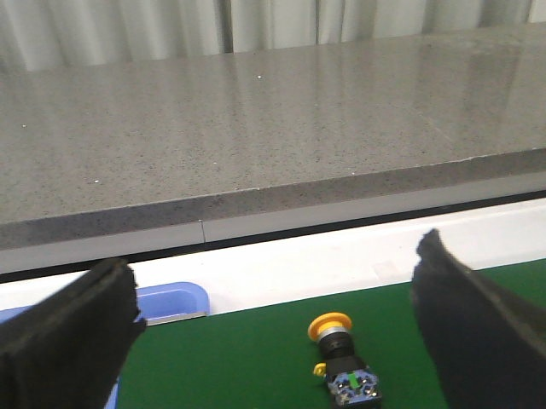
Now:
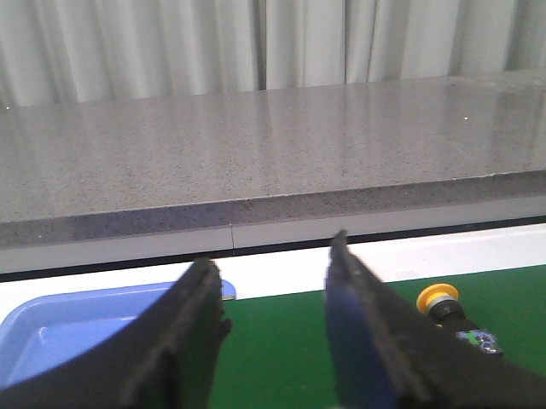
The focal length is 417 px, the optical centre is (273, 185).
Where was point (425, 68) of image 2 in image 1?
[400, 26]
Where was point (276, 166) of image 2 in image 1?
[247, 151]
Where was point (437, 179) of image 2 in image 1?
[414, 165]
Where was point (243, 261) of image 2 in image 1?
[215, 256]
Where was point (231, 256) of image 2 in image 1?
[202, 251]
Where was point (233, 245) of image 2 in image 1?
[204, 239]
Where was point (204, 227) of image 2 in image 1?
[172, 224]
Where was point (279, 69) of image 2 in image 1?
[246, 29]
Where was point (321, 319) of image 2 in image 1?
[298, 337]
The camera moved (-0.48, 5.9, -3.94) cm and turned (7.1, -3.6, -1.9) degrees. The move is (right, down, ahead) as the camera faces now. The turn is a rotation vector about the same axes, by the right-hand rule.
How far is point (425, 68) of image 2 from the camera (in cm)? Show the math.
In image 1: (400, 26)
Lens distortion: small
With the camera's turn undone = (400, 26) rotated by (-7.1, 3.6, 1.9) degrees = (428, 85)
Shift in y = 85 − 68 = 17 px
Pixels from centre = 85 − 185 = -100 px
Depth = (focal length × move down − pixels from centre × move ahead) / shift = (417 × 5.9 − (-100) × (-3.94)) / 17 = (2460.3 − 394) / 17 = 2066.3 / 17 = 121.5 cm
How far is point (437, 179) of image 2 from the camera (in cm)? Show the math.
In image 1: (414, 165)
Lens distortion: small
With the camera's turn undone = (414, 165) rotated by (-7.1, 3.6, 1.9) degrees = (444, 222)
Shift in y = 222 − 179 = 43 px
Pixels from centre = 222 − 185 = 37 px
Depth = (focal length × move down − pixels from centre × move ahead) / shift = (417 × 5.9 − 37 × (-3.94)) / 43 = (2460.3 − (-145.78)) / 43 = 2606.08 / 43 = 60.6 cm
